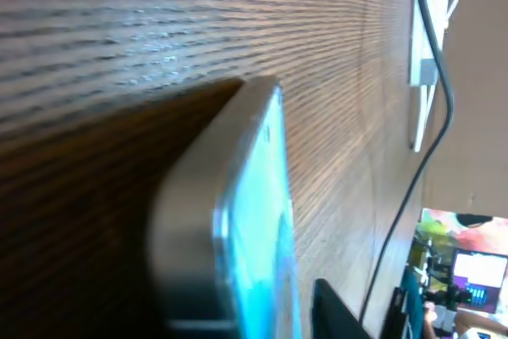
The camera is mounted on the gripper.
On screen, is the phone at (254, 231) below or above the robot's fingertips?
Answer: above
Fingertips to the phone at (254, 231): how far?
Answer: about 49mm
